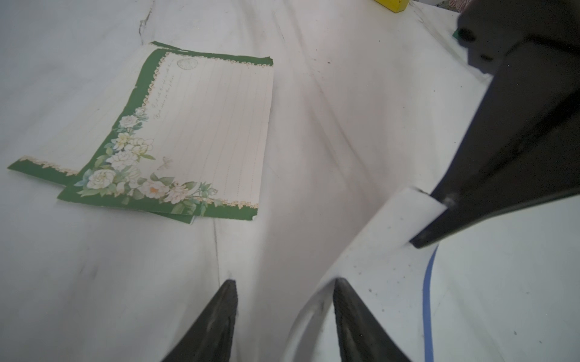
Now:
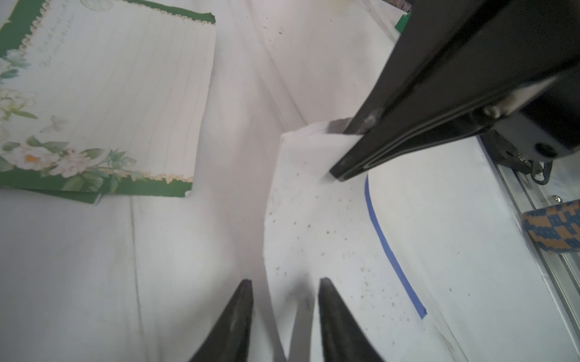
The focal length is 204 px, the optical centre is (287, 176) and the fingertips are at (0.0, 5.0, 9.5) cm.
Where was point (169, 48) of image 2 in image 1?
[238, 92]
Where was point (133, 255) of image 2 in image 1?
[216, 266]
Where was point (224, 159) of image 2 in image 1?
[282, 187]
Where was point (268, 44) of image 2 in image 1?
[317, 75]
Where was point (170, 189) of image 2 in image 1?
[241, 213]
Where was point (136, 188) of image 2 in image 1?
[217, 212]
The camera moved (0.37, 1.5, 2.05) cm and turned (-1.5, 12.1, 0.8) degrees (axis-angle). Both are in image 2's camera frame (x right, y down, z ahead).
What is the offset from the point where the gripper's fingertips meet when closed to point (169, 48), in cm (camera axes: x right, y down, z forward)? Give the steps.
Same point in image 1: (238, 92)
Lens distortion: small
Without the rotation = (238, 92) rotated by (1.5, -12.1, -0.8) degrees = (187, 80)
Shift in y = 80 - 48 = 32 px
Pixels from centre = 80 - 176 = -96 px
Depth = (focal length * move down - pixels from centre * move ahead) / shift = (204 * 1.5 - (-96) * 2.05) / 32 = (306 - (-196.8)) / 32 = 502.8 / 32 = 15.7 cm
Right of the camera: about -9.1 cm
Down from the camera: about -9.3 cm
From the fingertips = (right, down, depth) - fingertips = (-9.1, -9.3, 15.7) - (0.0, 5.0, 9.5) = (-9.1, -14.3, 6.2) cm
Between the fingers? no
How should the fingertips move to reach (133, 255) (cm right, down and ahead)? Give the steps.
Same point in image 1: (216, 266)
Lens distortion: small
Without the rotation = (216, 266) rotated by (1.5, -12.1, -0.8) degrees = (166, 270)
Shift in x = 166 - 133 = 33 px
Pixels from centre = 166 - 287 = -121 px
Depth = (focal length * move right - pixels from centre * move ahead) / shift = (204 * 0.37 - (-121) * 2.05) / 33 = (75.48 - (-248.05)) / 33 = 323.53 / 33 = 9.8 cm
Right of the camera: about -7.4 cm
Down from the camera: about 3.6 cm
From the fingertips = (right, down, depth) - fingertips = (-7.4, 3.6, 9.8) - (0.0, 5.0, 9.5) = (-7.4, -1.4, 0.3) cm
Between the fingers? no
